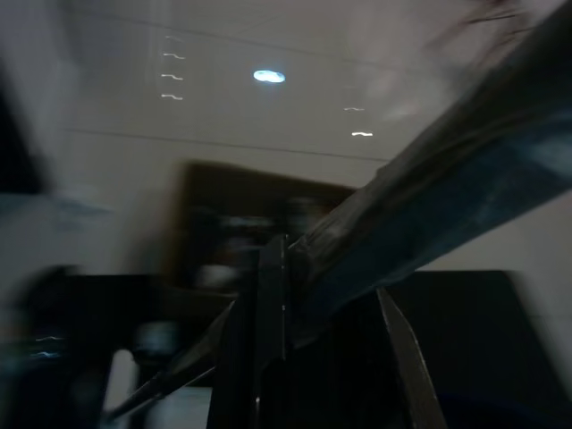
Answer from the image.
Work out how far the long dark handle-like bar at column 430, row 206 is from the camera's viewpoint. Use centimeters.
I'd estimate 6.7 cm.

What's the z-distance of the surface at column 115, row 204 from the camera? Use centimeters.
The camera is 80.7 cm from the surface at column 115, row 204.

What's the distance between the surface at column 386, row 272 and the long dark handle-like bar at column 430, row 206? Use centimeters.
1.5 cm

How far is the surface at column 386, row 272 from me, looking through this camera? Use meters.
Close to 0.070 m.

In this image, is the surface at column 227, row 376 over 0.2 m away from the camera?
No.

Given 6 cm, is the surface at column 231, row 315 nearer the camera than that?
No.

